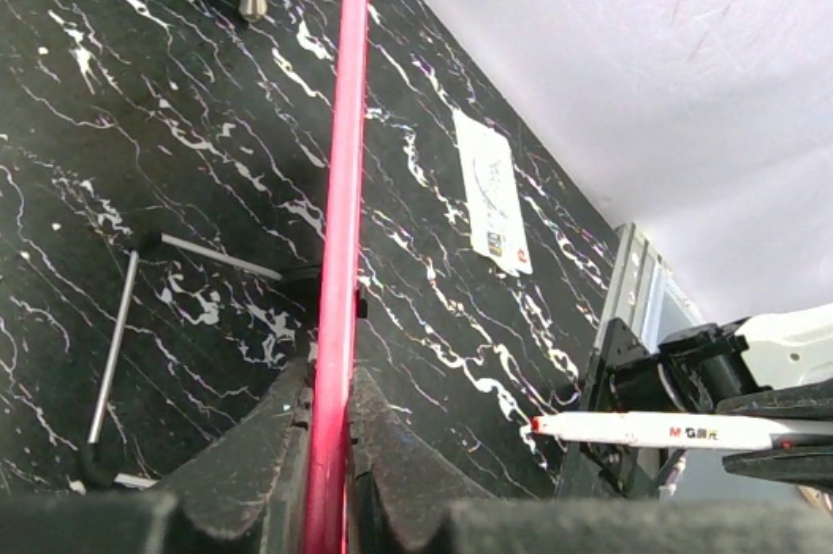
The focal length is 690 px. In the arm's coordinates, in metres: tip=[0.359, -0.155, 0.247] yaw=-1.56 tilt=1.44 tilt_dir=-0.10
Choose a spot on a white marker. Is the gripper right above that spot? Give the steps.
White marker: at (637, 428)
Where the gripper would land: (9, 537)
Offset right in the picture ≈ 0.099 m
Offset up in the picture ≈ 0.006 m
Picture right, in the arm's axes = (cos(yaw), sin(yaw)) = (cos(-1.56), sin(-1.56)) = (0.011, -1.000)
Picture up, in the arm's axes = (-sin(yaw), cos(yaw)) = (1.000, 0.011)
Move = offset right × picture right + offset up × picture up = 0.099 × (0.011, -1.000) + 0.006 × (1.000, 0.011) = (0.007, -0.099) m
New position = tip + move = (0.359, -0.155) + (0.007, -0.099) = (0.366, -0.254) m
Distance to move = √(0.007² + (-0.099)²) = 0.099 m
Lined up (within 0.02 m)? 0.099 ≥ 0.02, so no
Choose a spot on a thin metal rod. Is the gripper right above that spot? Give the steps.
Thin metal rod: at (133, 266)
Where the gripper would land: (9, 537)
Offset right in the picture ≈ 0.034 m
Offset up in the picture ≈ 0.158 m
Picture right, in the arm's axes = (cos(yaw), sin(yaw)) = (cos(-1.56), sin(-1.56)) = (0.011, -1.000)
Picture up, in the arm's axes = (-sin(yaw), cos(yaw)) = (1.000, 0.011)
Move = offset right × picture right + offset up × picture up = 0.034 × (0.011, -1.000) + 0.158 × (1.000, 0.011) = (0.158, -0.032) m
New position = tip + move = (0.359, -0.155) + (0.158, -0.032) = (0.517, -0.187) m
Distance to move = √(0.158² + (-0.032)²) = 0.161 m
Lined up (within 0.02 m)? 0.161 ≥ 0.02, so no
